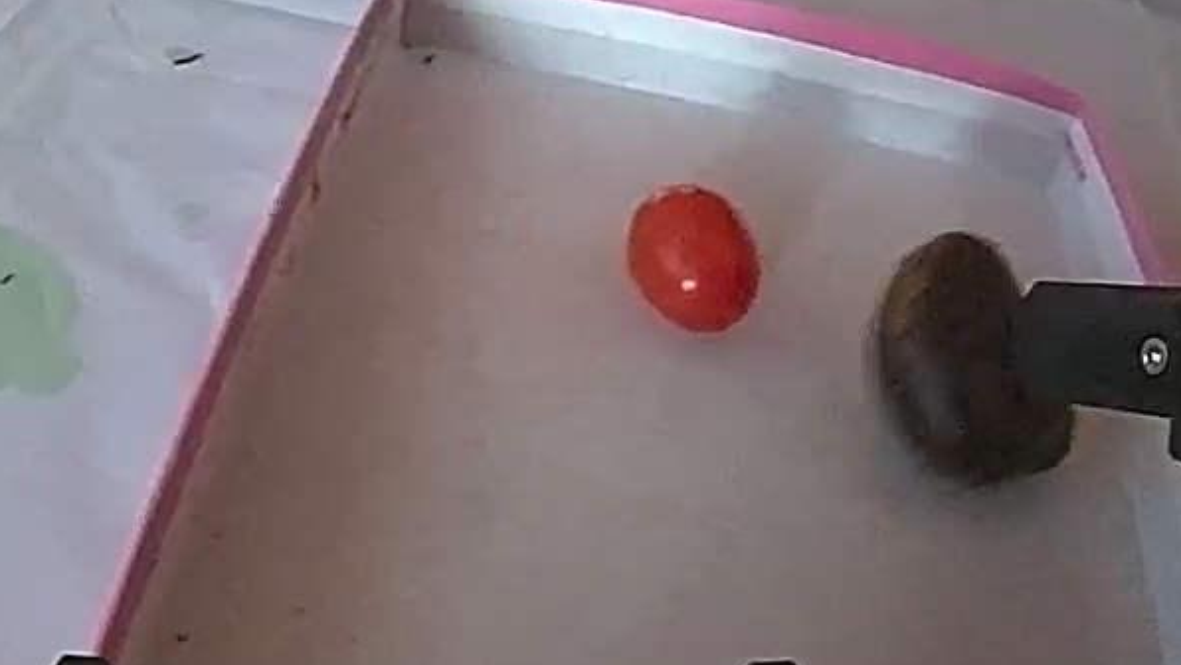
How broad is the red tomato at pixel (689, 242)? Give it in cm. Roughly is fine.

Approximately 3 centimeters

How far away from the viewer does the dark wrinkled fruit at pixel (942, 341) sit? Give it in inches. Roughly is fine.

Approximately 8 inches

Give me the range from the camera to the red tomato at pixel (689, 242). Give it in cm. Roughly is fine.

Approximately 24 centimeters

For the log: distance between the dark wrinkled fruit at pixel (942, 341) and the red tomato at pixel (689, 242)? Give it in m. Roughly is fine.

Approximately 0.05 meters

